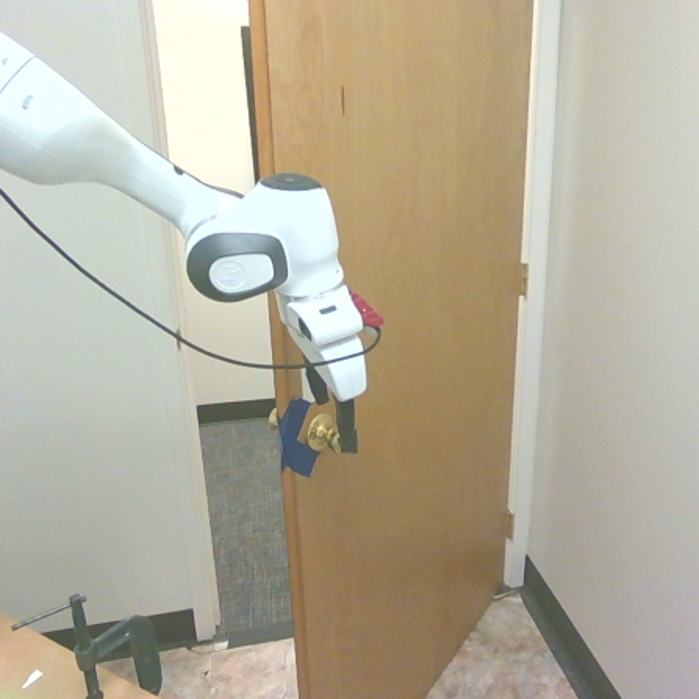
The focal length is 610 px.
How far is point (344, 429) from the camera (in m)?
0.82
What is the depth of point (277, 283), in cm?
68.9
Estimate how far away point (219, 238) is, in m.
0.66
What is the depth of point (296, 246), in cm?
68.8
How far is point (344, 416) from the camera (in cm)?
80.7
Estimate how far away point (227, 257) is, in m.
0.66
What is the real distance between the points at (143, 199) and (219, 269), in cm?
14.9
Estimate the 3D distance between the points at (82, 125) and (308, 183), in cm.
22.6
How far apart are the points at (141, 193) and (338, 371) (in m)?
0.31
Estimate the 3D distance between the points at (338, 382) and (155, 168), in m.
0.33
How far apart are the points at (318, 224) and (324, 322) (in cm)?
11.3
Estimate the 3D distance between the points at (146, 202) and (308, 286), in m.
0.22
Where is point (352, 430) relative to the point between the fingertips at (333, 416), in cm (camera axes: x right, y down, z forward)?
2.9, 1.3, -3.8
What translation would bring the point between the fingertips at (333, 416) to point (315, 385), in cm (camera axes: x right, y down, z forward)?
-2.8, -4.3, 1.0
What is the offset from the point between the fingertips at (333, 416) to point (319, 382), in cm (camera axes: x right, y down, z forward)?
-2.1, -4.8, 1.2
